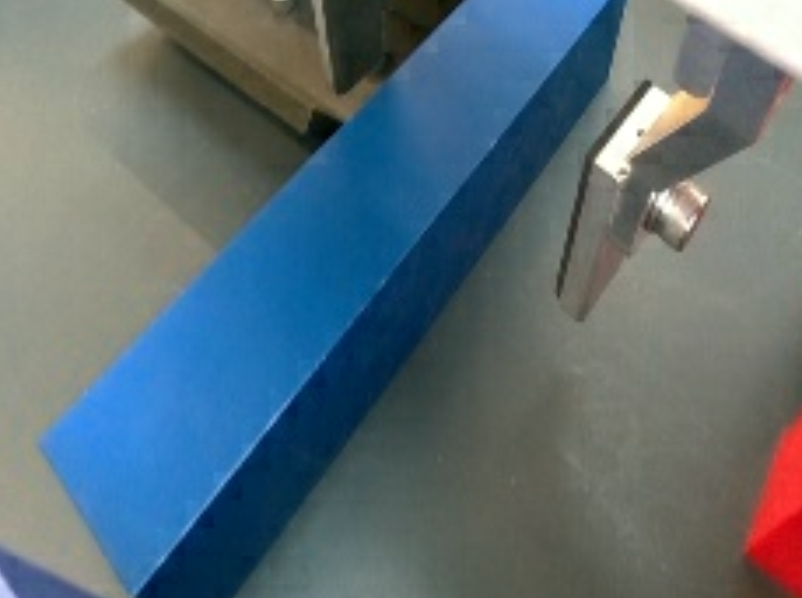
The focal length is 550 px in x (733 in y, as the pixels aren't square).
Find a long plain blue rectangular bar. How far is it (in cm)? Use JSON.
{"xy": [201, 445], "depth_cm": 11.4}
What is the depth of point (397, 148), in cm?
15.1
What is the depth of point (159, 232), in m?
0.19
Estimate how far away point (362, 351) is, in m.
0.14
